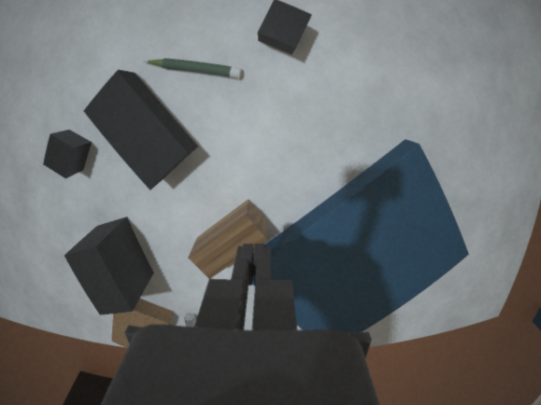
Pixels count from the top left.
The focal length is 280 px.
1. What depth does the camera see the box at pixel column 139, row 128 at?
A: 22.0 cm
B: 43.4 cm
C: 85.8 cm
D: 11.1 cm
A
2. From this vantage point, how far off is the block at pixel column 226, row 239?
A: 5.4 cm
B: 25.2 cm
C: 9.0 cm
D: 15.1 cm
B
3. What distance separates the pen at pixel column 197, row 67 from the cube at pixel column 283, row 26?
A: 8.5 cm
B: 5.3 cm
A
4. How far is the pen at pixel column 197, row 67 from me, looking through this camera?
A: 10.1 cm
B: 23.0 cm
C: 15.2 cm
B
